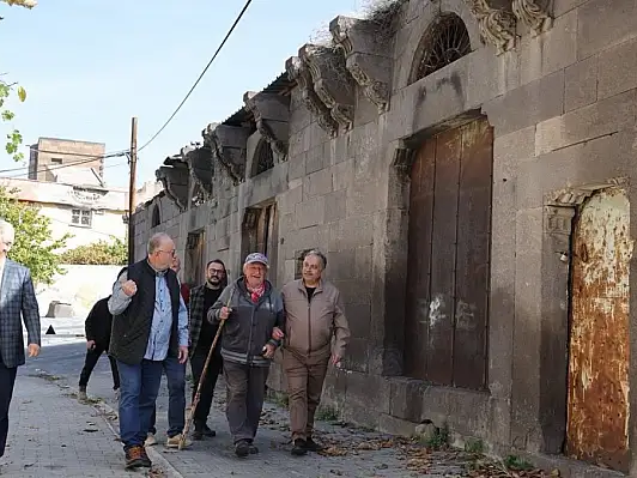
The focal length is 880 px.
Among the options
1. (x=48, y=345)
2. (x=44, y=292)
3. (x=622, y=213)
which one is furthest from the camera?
(x=44, y=292)

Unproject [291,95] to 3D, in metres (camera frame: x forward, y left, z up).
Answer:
(12.97, 0.40, 2.11)

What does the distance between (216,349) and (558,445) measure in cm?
348

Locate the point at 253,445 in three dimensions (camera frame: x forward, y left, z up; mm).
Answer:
(8127, 600, -1894)

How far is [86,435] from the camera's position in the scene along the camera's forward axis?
8.51m

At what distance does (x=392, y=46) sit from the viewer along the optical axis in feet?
32.4

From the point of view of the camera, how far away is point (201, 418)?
27.9 ft

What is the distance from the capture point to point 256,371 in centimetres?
781

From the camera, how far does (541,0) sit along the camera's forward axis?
271 inches

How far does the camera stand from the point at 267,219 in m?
14.4

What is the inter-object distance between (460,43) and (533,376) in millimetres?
3469

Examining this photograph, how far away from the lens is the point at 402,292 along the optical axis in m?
9.48

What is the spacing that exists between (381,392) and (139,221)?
1919 centimetres

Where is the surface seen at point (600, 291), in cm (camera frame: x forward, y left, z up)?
(649, -206, -39)

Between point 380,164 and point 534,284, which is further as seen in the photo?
point 380,164

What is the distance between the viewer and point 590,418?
647cm

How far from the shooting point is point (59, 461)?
23.1ft

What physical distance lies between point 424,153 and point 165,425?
3922 mm

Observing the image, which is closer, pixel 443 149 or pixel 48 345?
pixel 443 149

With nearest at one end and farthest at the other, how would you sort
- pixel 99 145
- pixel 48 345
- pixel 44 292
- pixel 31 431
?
pixel 31 431 < pixel 48 345 < pixel 44 292 < pixel 99 145

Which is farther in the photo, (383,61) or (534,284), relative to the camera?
(383,61)

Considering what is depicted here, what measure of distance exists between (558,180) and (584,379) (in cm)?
149

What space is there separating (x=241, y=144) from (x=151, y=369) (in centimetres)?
876
